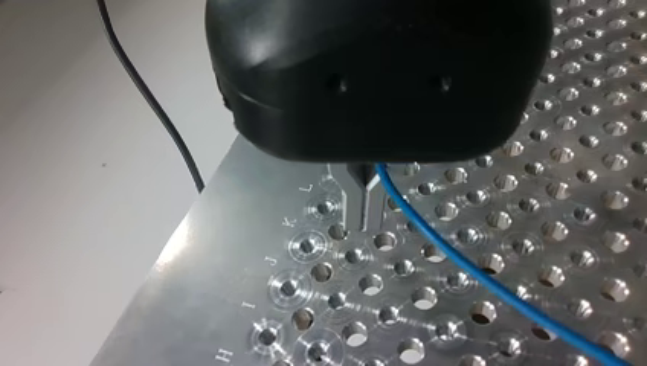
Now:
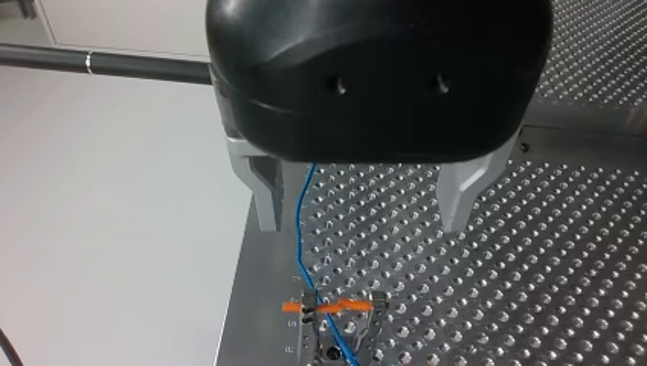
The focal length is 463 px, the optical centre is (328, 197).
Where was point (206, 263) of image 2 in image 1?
out of view
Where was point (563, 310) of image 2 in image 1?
out of view
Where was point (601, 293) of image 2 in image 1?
out of view
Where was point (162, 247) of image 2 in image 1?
out of view
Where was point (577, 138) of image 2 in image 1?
out of view
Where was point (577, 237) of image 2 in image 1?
out of view
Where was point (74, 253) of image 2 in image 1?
out of view
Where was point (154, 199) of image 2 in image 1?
out of view
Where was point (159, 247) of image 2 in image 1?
out of view
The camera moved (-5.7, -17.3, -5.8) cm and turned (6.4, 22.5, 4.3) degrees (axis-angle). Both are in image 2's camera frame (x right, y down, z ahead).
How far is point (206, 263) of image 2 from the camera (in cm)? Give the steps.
Match in image 1: out of view, so can't triangulate
Estimated depth ≈ 38.6 cm
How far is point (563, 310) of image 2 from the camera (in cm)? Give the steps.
Match in image 1: out of view, so can't triangulate
Estimated depth ≈ 37.5 cm
